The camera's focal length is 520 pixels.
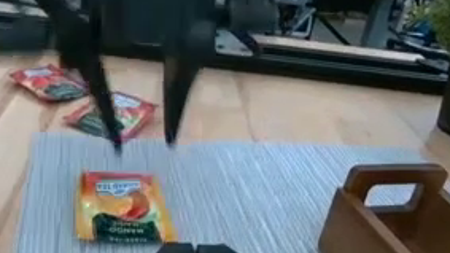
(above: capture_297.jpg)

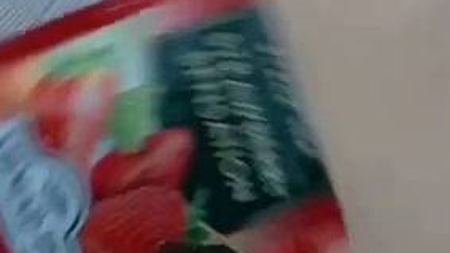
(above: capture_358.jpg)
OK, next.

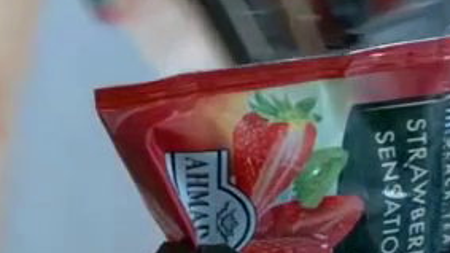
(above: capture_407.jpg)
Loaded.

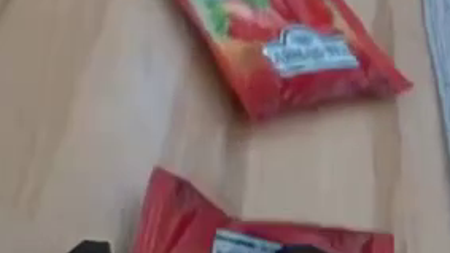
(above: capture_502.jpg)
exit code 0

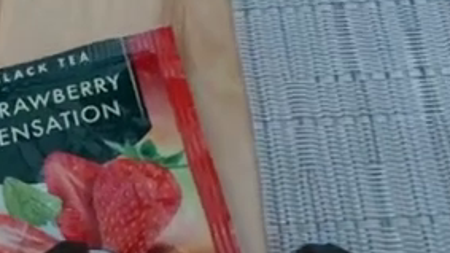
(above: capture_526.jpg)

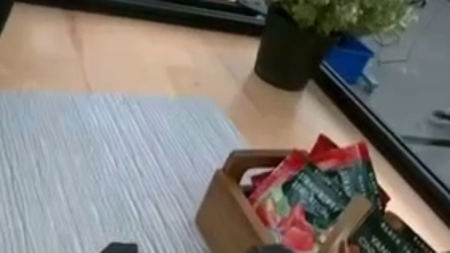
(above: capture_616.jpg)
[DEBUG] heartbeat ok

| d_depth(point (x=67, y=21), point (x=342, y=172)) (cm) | 26.3 |
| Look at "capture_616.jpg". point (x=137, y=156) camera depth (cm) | 41.4 |
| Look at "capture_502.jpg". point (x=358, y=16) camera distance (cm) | 18.7 |
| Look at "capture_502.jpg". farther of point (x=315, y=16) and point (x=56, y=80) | point (x=315, y=16) |
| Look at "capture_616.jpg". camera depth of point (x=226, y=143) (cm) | 47.8 |
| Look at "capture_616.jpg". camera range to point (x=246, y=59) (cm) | 65.8 |
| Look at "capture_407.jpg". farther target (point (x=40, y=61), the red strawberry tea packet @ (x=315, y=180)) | point (x=40, y=61) |
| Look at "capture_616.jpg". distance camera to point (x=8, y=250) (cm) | 29.1 |
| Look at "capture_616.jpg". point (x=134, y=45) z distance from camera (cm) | 58.6 |
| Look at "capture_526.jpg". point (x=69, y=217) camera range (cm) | 10.6 |
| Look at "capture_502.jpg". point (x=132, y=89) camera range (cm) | 13.3 |
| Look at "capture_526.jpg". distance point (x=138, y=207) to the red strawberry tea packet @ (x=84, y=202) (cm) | 1.2 |
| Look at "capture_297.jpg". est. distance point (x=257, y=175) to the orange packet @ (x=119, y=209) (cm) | 13.2 |
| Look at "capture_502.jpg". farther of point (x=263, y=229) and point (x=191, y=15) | point (x=191, y=15) |
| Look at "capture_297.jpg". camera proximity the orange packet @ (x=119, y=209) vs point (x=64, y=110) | orange packet @ (x=119, y=209) |
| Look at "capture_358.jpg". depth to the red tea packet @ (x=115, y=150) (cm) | 10.1 |
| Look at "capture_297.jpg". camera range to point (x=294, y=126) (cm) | 54.1 |
